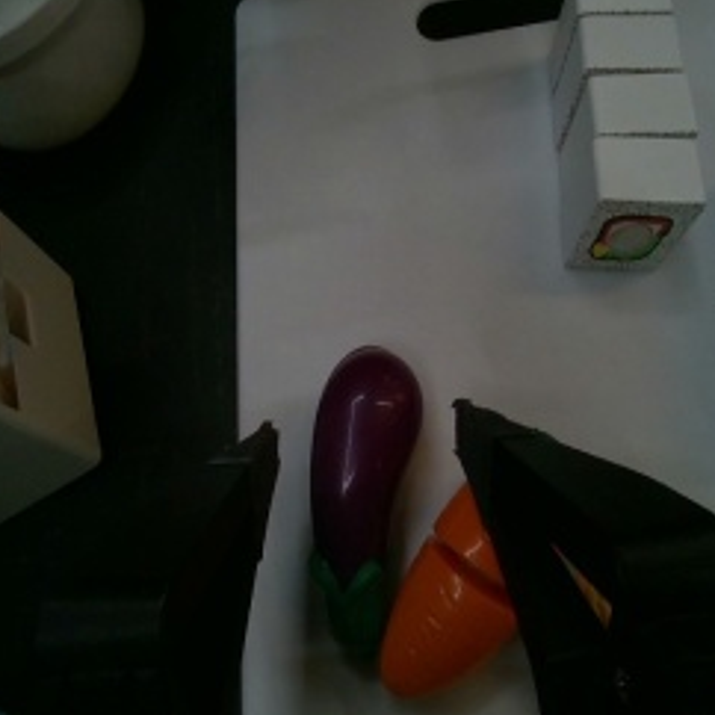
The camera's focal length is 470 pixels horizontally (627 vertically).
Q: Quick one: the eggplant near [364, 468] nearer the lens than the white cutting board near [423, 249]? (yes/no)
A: yes
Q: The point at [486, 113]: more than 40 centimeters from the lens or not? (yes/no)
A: no
